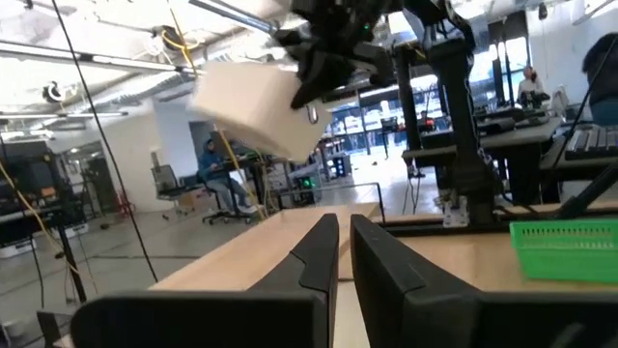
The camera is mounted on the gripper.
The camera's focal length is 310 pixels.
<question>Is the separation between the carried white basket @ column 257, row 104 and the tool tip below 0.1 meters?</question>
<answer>no</answer>
